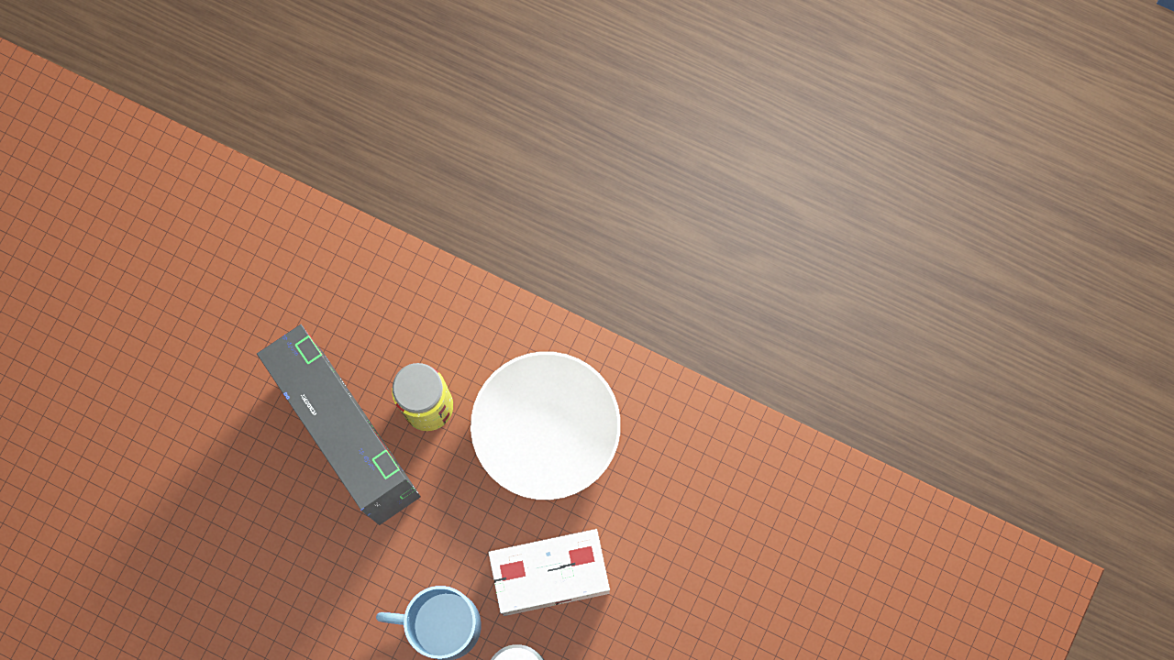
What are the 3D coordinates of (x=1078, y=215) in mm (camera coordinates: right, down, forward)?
(818, -190, 2893)

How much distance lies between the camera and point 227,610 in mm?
2026

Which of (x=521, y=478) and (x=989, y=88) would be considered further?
(x=989, y=88)

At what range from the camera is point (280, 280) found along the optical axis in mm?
2109

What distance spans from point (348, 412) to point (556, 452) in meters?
0.275

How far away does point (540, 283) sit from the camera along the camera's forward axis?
2.875 metres

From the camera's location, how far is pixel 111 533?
204.6 cm

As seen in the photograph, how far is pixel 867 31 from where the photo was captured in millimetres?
2964

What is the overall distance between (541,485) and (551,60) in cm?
112.6

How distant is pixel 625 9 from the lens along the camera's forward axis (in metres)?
2.976

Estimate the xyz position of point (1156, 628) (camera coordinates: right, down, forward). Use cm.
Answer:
(90.1, 47.3, 274.9)

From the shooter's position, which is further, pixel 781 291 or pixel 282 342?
pixel 781 291

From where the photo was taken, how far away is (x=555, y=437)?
206.2 cm

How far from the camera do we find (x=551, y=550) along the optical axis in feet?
6.463

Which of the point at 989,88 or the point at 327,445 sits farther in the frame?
the point at 989,88

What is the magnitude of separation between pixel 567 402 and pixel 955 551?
488 mm

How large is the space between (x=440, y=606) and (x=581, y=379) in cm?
31.1
